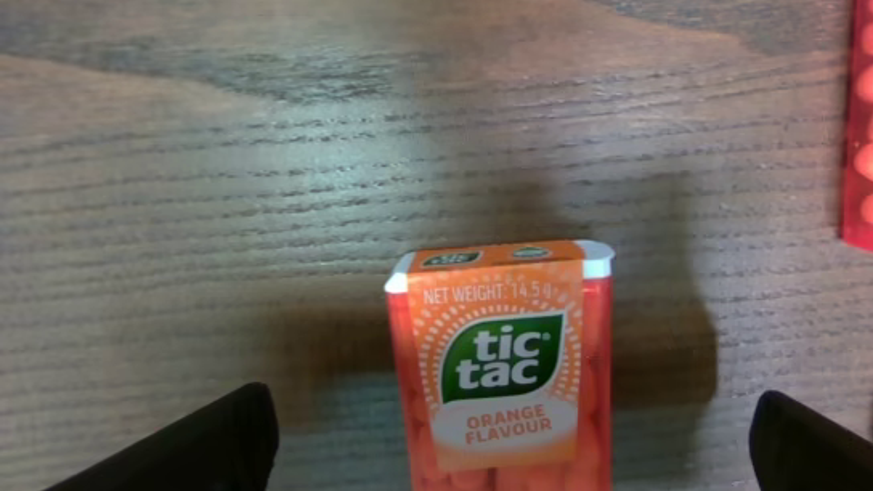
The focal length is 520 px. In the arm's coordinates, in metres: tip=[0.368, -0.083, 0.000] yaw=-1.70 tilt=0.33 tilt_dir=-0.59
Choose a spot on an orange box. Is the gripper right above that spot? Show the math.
Orange box: pixel (498, 307)
Going straight down, the gripper lands at: (503, 421)
Gap right in the picture ≈ -0.002 m
Gap up in the picture ≈ 0.024 m
Picture right, in the arm's axes = (cos(yaw), sin(yaw)) = (cos(-1.70), sin(-1.70)) = (-0.129, -0.992)
Picture up, in the arm's axes = (-sin(yaw), cos(yaw)) = (0.992, -0.129)
Move = gap right · picture right + gap up · picture up = -0.002 · (-0.129, -0.992) + 0.024 · (0.992, -0.129) = (0.024, -0.001) m
Target = tip + move = (0.368, -0.083) + (0.024, -0.001) = (0.392, -0.084) m
Length of the move = √(0.024² + (-0.001)²) = 0.024 m
Lined up (within 0.02 m)? 0.024 ≥ 0.02, so no
